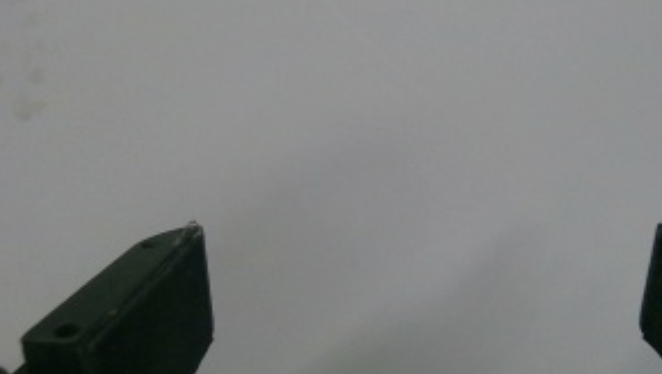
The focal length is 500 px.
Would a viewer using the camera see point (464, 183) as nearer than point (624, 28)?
Yes

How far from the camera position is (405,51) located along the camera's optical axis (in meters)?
0.21

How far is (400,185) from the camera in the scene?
17.1cm

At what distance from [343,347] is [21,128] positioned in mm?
166

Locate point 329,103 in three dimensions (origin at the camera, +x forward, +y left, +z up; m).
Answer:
(0.200, 0.000, 0.033)

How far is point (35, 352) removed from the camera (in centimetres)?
6.3

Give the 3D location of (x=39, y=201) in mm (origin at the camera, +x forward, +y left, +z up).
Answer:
(190, 106, -6)

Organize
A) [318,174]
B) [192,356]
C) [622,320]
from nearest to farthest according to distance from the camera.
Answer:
[192,356] < [622,320] < [318,174]

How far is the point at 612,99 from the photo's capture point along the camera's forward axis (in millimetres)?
181

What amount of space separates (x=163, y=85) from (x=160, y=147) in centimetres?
3.6

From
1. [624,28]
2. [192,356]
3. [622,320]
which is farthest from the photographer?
[624,28]

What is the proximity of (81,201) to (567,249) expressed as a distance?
169 mm

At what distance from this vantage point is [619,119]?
0.17m

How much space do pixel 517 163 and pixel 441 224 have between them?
0.122 feet

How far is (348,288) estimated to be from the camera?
15.1 cm

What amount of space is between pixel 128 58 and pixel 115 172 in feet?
0.22

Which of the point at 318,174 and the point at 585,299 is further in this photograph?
the point at 318,174

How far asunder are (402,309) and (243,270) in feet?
0.17

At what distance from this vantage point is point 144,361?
0.245 feet

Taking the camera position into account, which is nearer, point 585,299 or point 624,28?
point 585,299

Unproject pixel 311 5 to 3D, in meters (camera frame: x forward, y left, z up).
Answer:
(0.241, 0.009, 0.085)

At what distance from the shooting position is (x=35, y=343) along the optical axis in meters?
0.06

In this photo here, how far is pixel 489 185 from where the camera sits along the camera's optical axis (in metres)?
0.17
